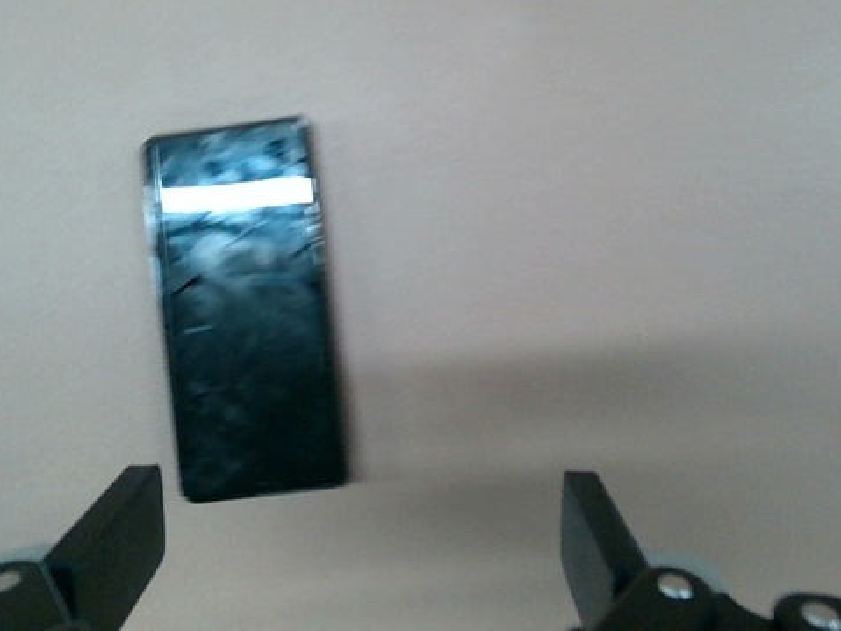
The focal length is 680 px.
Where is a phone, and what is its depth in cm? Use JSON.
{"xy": [230, 211], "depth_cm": 28.5}
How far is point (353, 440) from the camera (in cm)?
29.3
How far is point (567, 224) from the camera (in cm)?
29.5
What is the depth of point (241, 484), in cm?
28.1
